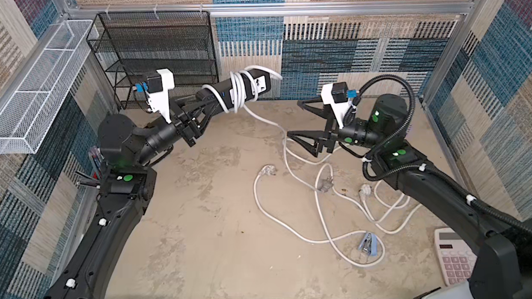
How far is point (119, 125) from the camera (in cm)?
52.6
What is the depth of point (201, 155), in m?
1.08
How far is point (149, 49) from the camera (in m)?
1.08
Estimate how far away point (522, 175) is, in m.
0.82
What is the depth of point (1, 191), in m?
0.72
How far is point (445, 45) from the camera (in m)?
1.09
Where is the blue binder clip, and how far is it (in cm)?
(369, 244), 86.5 cm
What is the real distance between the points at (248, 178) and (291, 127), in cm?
25.7
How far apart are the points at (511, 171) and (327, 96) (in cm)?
60.9
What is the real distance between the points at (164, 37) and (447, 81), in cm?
97.8
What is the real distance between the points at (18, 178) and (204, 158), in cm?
49.7
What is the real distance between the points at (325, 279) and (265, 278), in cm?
15.4
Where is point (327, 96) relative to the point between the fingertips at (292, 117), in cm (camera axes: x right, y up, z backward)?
5.6, 3.7, 9.1
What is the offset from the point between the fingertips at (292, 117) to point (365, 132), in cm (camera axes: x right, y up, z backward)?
14.6, -3.3, 4.5
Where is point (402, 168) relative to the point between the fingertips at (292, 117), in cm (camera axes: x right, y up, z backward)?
18.7, -10.0, 12.3
